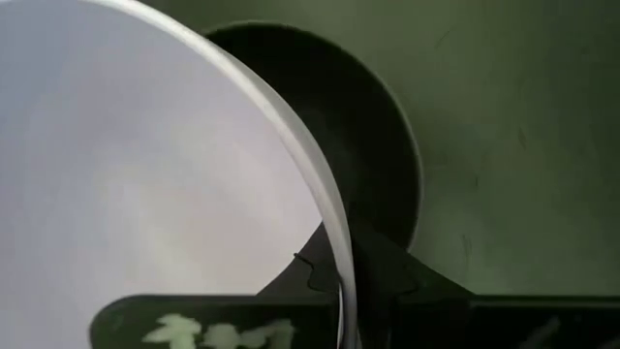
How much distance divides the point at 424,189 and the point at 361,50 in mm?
94

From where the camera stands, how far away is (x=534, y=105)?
0.175 metres

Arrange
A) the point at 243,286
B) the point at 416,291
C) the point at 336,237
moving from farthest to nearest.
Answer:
the point at 243,286
the point at 336,237
the point at 416,291

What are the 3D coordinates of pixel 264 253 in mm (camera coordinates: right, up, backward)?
(-19, -31, -125)

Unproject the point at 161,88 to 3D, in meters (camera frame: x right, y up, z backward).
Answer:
(-0.052, 0.030, -0.108)

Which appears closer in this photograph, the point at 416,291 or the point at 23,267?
the point at 416,291

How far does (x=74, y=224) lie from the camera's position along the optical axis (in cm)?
13.5

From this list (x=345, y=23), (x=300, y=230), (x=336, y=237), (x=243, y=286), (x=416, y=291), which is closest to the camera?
(x=416, y=291)

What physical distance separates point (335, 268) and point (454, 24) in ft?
0.557

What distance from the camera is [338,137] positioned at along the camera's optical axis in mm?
196

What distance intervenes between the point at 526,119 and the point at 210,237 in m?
0.181

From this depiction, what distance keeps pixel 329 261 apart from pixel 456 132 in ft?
0.488

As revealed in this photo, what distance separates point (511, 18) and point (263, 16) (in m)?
0.145

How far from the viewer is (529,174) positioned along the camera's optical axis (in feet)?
0.596

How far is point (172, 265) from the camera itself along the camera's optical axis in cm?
13.9

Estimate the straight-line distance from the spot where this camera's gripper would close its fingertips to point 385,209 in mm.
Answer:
95

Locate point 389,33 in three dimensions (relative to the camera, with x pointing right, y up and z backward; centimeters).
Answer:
(4.7, 8.4, -18.6)

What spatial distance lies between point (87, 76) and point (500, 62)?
199 millimetres

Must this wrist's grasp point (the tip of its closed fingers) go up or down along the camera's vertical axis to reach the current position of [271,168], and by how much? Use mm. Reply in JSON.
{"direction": "up", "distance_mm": 21}

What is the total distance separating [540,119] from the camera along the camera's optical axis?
0.576 ft

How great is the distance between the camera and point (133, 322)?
3.5 centimetres

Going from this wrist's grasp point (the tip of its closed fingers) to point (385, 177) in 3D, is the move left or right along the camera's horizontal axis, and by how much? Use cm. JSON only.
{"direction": "right", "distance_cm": 3.5}

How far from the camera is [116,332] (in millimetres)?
36

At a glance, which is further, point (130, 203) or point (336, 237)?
point (130, 203)

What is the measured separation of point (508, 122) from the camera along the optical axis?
0.589ft

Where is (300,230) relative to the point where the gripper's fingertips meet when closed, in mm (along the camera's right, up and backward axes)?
(-14, -1, -3)

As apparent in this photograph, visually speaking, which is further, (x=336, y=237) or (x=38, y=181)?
(x=38, y=181)
